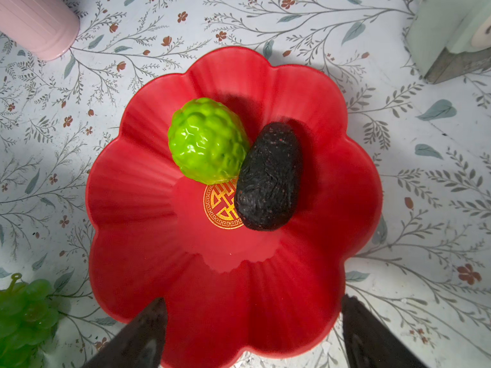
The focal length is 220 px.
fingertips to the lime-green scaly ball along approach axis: 104 mm
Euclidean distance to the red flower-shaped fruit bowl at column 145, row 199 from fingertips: 184 mm
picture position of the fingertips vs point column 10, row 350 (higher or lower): Higher
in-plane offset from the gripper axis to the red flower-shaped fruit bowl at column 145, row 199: 115 mm left, 27 mm down
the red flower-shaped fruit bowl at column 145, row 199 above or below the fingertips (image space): Above
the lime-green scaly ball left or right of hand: Left
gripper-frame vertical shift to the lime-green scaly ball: 42 mm up
